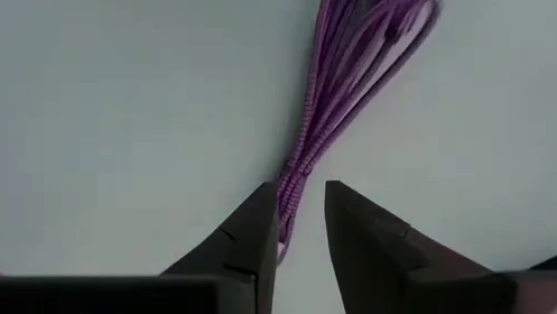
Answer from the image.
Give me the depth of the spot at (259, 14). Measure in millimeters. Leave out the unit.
129

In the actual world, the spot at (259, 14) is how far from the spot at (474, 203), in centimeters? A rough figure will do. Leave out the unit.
13

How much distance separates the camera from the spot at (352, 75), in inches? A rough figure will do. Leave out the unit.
5

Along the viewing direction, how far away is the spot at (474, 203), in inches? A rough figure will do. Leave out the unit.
7

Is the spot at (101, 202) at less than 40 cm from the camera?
Yes.

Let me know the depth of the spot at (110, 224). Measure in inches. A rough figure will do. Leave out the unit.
7

